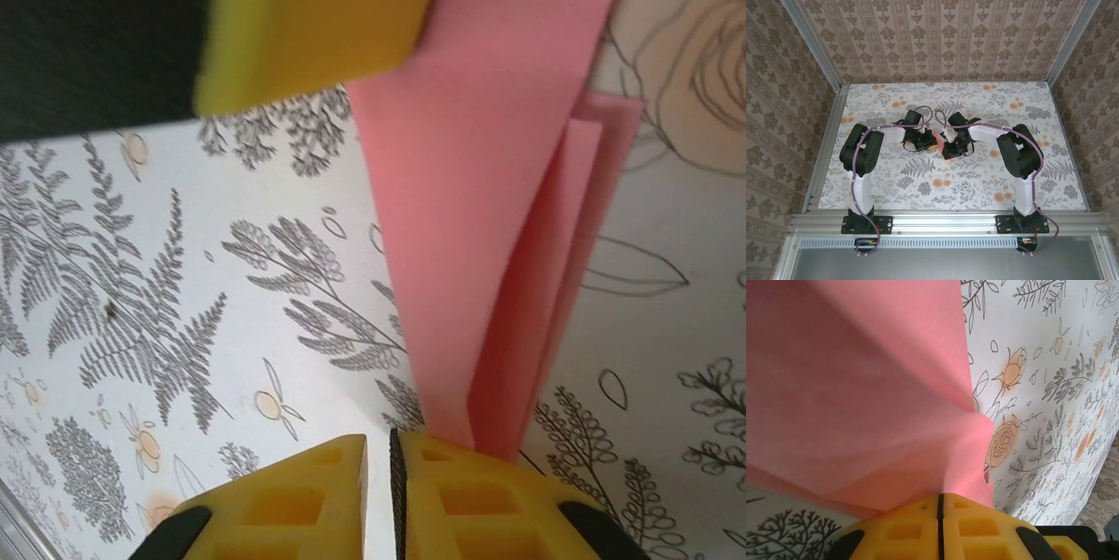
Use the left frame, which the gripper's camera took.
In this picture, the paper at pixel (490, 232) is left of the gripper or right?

Right.

